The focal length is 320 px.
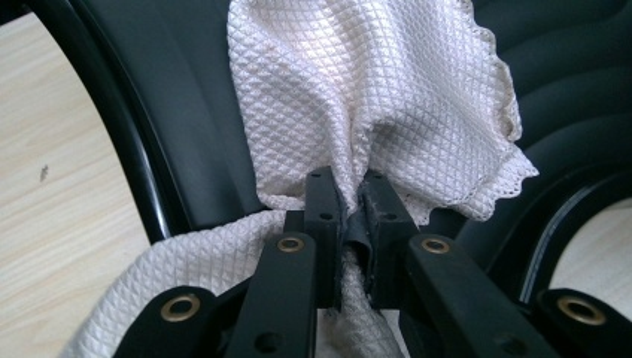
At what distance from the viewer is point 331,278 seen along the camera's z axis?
0.080 meters

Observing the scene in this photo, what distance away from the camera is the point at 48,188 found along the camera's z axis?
0.887 ft

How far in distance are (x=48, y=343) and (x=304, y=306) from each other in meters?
0.264

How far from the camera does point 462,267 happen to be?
6.4cm

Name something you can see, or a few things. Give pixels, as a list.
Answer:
- black tray [185,118]
- white cloth [358,90]

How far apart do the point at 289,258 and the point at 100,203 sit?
256 mm

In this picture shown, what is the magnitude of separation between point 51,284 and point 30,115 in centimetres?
17.0

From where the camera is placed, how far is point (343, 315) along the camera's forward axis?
0.276ft

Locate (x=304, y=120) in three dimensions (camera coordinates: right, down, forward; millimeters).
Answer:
(-3, -21, 117)

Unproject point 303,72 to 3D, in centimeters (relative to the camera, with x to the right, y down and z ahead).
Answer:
(-0.4, -3.7, 11.4)

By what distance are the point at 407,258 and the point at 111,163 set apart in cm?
28.2

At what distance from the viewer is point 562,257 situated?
21.1 cm

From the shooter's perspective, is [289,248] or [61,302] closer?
[289,248]

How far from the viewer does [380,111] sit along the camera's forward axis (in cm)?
10.6

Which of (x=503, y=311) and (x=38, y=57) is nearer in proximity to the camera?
(x=503, y=311)

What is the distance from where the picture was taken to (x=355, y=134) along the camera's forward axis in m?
0.105

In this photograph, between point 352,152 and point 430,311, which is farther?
point 352,152

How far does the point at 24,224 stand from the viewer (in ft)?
0.851
